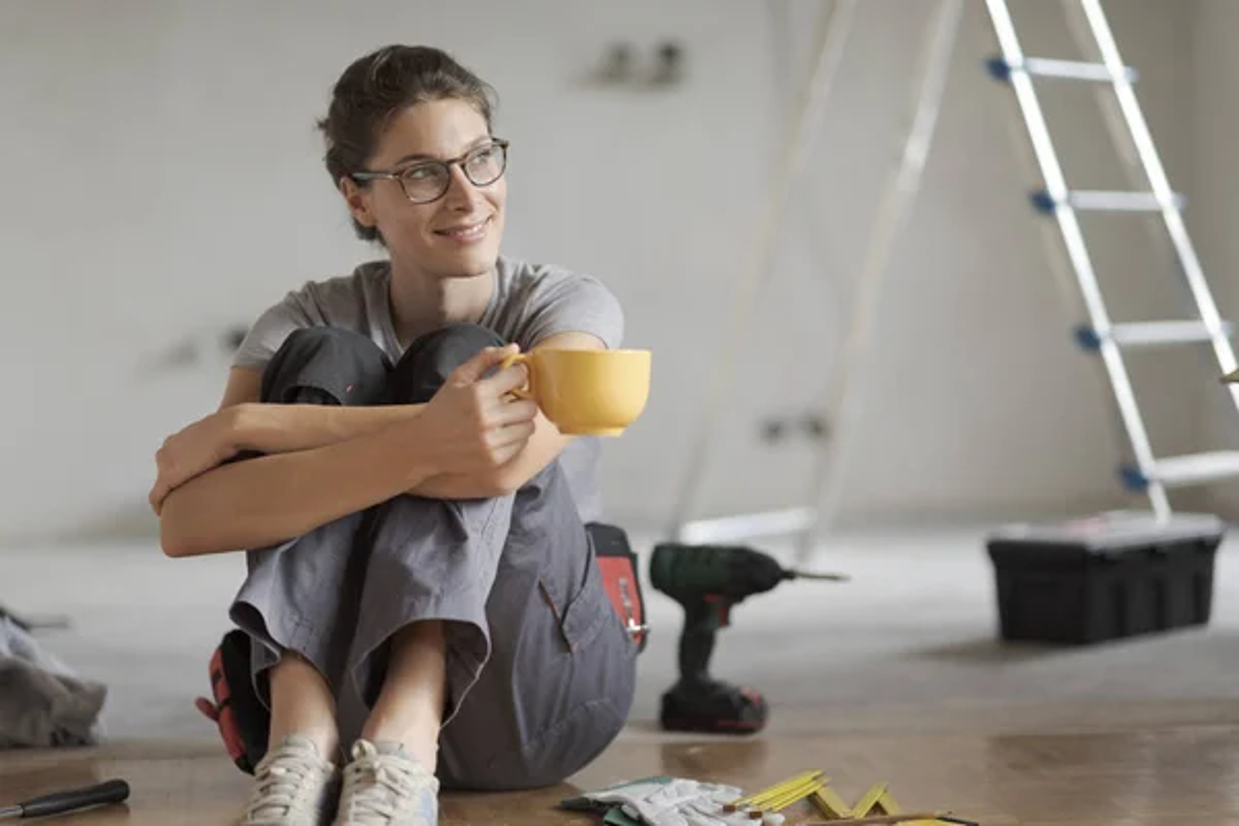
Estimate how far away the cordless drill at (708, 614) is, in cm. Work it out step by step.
Opposite edges: (649, 576), (847, 576)
Real size ~ 29.1 cm
Apparent size = 847 - 649 = 198 px
Focal length ~ 1690 px
Distance from the camera = focal length * real size / apparent size = 1690 * 29.1 / 198 = 248.4 cm
